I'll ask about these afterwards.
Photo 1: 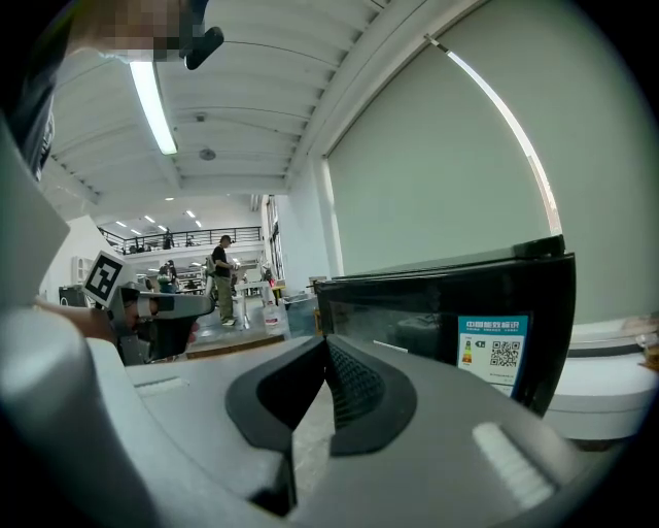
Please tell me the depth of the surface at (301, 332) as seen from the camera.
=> approximately 1.60 m
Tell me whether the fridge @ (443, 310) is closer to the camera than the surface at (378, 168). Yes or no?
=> yes
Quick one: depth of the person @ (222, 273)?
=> approximately 2.82 m
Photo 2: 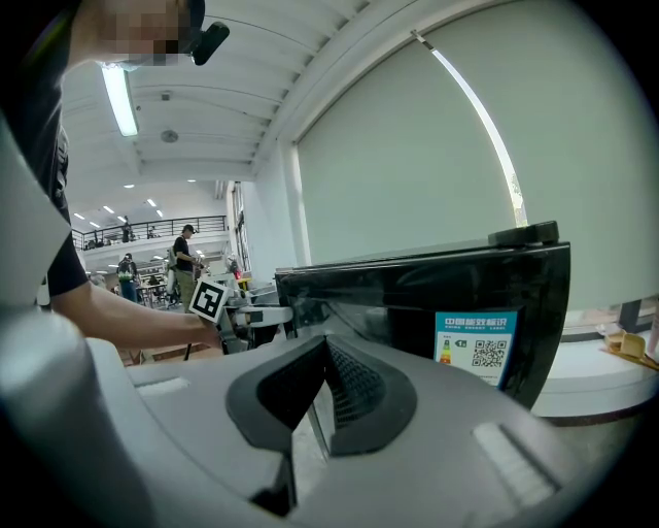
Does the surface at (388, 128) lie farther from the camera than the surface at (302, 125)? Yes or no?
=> no
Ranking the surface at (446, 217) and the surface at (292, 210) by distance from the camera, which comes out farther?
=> the surface at (292, 210)
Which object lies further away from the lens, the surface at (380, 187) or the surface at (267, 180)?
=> the surface at (267, 180)
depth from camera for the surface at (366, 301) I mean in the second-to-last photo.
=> approximately 0.27 m
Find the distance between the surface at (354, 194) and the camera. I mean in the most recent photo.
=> approximately 1.32 m
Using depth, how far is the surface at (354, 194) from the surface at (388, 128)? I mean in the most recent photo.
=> approximately 0.62 m
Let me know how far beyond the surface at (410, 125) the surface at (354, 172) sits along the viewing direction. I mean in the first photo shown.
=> approximately 0.66 m
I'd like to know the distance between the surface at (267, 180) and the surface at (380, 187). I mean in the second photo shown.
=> approximately 1.88 m
